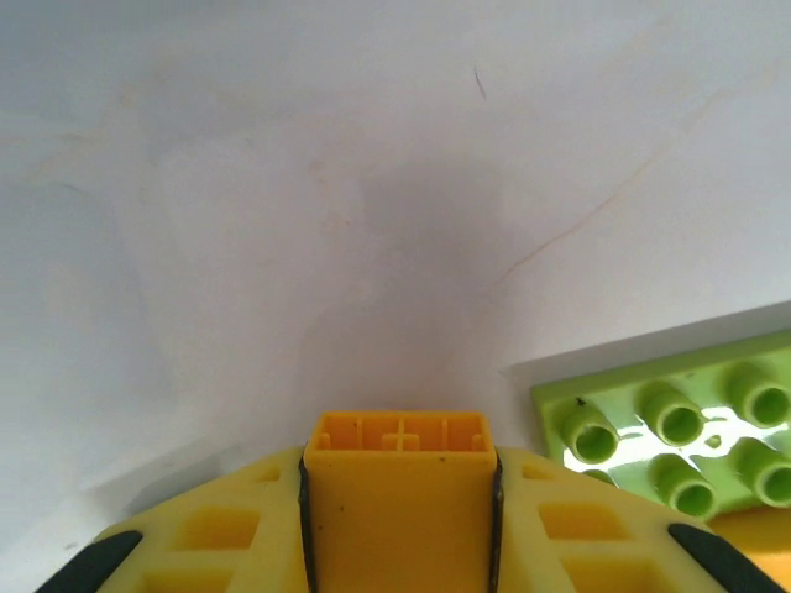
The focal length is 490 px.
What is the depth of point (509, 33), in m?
0.094
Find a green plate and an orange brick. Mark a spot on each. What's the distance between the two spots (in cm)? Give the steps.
Green plate: at (674, 420), depth ≈ 9.6 cm
Orange brick: at (399, 519), depth ≈ 7.7 cm
Gap across the image ≈ 5.6 cm
Depth gap = 9.6 − 7.7 = 1.9 cm
Straight-line distance = √(gap across the image² + depth gap²) = √(5.6² + 1.9²) = 5.9 cm
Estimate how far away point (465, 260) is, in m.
0.101
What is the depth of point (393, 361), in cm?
10.6
